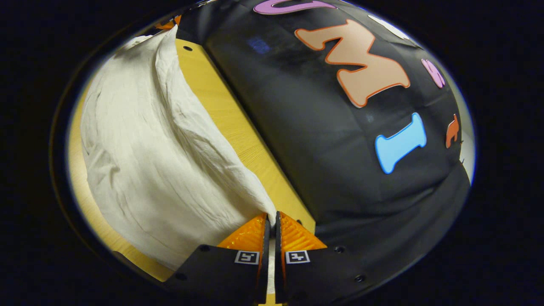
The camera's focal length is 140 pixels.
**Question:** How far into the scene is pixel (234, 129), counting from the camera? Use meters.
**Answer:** 0.366 m or so.

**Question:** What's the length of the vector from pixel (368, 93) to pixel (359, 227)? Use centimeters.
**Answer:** Looks like 69.2 cm.

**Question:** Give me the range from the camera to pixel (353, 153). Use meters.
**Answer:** That's 0.370 m.

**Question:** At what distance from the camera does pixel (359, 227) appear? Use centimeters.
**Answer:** It's about 51.1 cm away.

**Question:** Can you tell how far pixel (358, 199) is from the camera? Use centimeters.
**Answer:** 43.3 cm from the camera.

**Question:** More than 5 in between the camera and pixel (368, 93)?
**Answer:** Yes.

